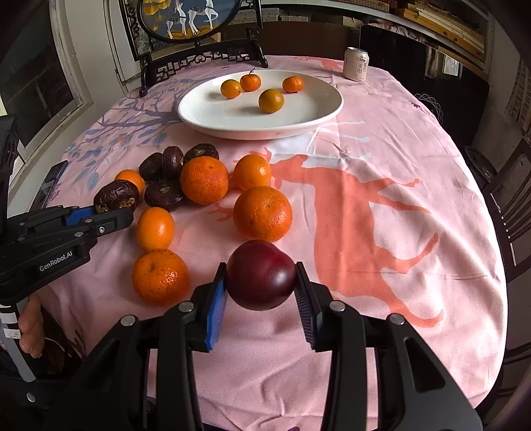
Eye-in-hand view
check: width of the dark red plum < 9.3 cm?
yes

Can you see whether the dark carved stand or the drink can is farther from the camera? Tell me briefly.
Probably the dark carved stand.

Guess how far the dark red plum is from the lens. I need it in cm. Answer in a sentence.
That's 9.8 cm.

